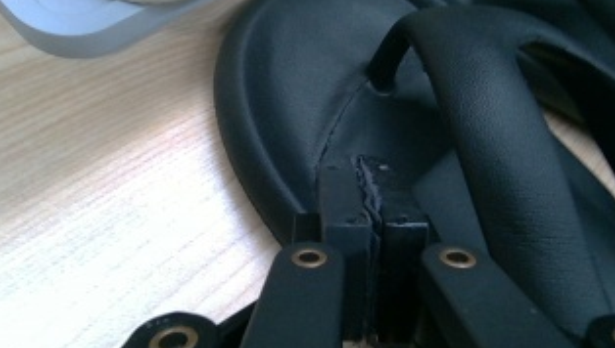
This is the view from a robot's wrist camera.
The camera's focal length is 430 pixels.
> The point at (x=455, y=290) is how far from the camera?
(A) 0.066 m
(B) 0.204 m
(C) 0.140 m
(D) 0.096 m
(A) 0.066 m
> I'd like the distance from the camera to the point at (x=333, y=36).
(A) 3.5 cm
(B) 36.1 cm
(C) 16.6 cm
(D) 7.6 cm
(C) 16.6 cm
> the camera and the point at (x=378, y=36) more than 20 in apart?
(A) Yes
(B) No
(B) No
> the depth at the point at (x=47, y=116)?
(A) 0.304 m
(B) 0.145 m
(B) 0.145 m
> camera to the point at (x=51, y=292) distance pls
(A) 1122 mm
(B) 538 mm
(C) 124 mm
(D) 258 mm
(C) 124 mm
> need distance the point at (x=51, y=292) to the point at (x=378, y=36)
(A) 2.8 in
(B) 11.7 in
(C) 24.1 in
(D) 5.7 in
(D) 5.7 in
